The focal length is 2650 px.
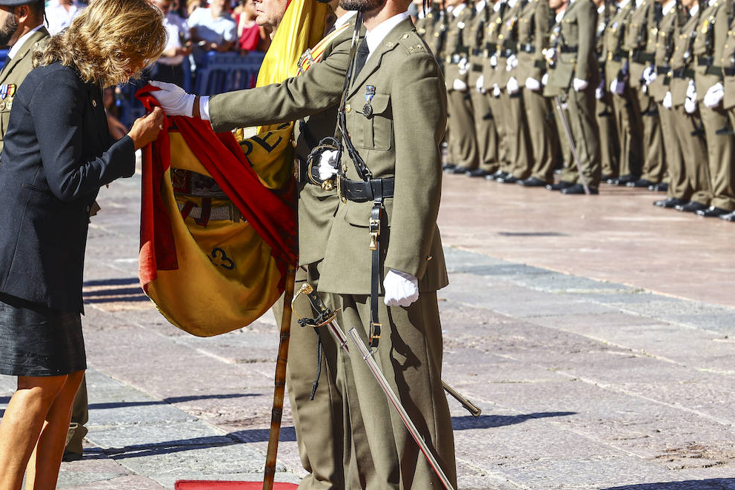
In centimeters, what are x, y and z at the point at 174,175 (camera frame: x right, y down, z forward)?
(-60, -22, 819)

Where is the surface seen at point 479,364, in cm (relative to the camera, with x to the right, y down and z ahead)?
(53, 56, 1248)

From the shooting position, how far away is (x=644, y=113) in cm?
2617

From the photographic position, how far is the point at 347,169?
771 cm

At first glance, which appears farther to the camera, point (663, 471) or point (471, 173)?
point (471, 173)

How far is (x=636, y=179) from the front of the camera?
89.1 ft

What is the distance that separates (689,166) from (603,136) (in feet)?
13.6

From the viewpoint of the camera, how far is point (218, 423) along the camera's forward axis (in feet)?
34.7

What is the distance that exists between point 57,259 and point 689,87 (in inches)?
634

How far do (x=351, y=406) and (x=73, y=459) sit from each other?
6.31 ft

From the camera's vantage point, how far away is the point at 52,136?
7468 millimetres

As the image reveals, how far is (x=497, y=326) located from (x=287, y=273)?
5.64 meters

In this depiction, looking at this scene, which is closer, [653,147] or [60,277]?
[60,277]

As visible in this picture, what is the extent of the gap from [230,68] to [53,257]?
1013 inches

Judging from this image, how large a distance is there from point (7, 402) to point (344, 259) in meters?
4.09

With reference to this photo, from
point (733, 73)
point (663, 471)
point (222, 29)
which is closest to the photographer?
point (663, 471)

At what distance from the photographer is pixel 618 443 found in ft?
32.7

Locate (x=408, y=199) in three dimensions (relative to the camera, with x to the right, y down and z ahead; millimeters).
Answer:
(114, -127, 7337)

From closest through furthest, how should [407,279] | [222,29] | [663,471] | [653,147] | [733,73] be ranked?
[407,279] < [663,471] < [733,73] < [653,147] < [222,29]

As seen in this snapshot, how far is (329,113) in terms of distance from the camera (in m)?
8.22

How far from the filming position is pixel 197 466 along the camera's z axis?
951cm

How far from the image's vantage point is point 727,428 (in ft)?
33.9

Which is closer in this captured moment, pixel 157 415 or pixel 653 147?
pixel 157 415
